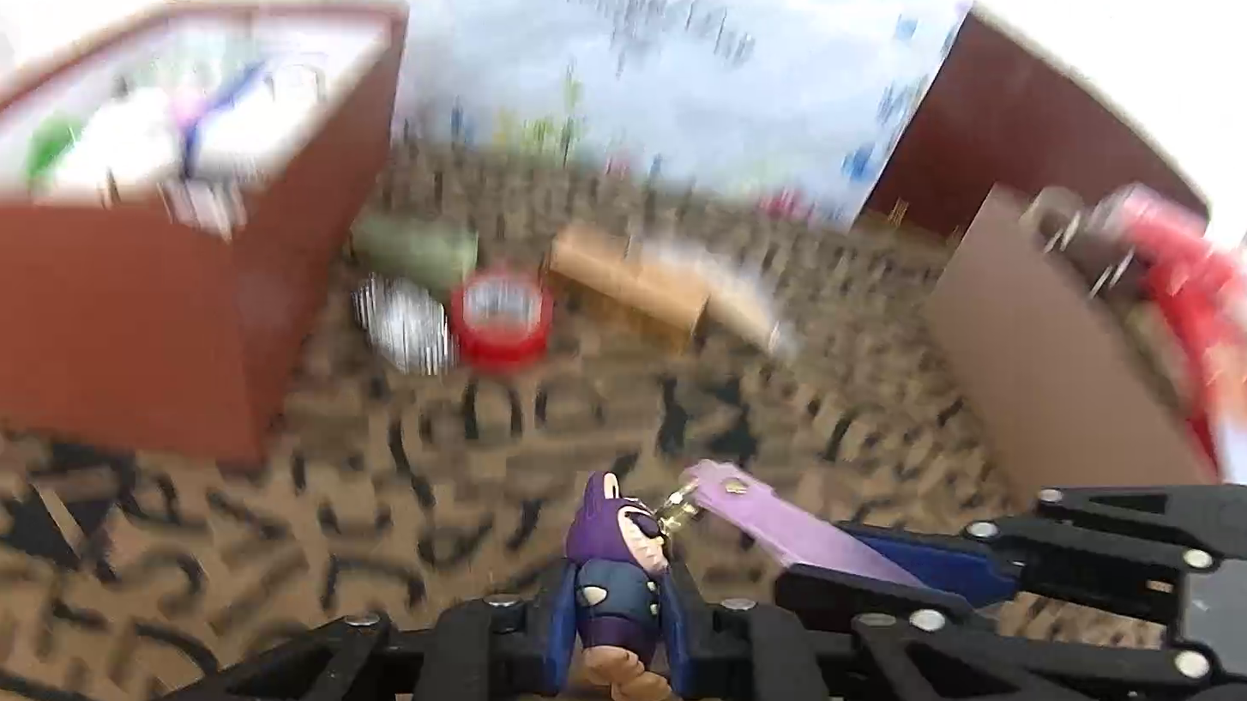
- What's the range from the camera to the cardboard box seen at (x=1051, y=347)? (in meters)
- Approx. 0.311 meters.
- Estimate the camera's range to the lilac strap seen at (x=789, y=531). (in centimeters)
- Approx. 17.1 centimeters.
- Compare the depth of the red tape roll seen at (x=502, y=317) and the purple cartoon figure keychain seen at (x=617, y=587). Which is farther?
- The red tape roll.
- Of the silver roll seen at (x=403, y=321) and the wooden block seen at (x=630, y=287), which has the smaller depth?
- The silver roll.
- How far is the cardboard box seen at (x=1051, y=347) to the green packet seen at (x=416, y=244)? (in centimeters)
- Approx. 35.4 centimeters.
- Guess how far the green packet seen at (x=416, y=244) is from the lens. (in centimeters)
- Approx. 28.7 centimeters.
